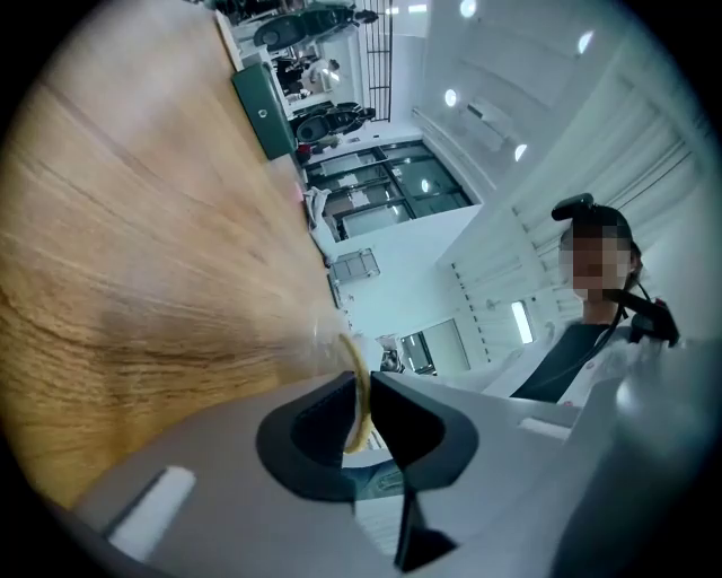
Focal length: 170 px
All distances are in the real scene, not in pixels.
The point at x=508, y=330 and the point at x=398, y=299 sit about 1.95 metres from each other.
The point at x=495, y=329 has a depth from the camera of 2.37 metres.
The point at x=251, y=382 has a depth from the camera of 0.13 metres.
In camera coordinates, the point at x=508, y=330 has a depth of 2.07 metres.
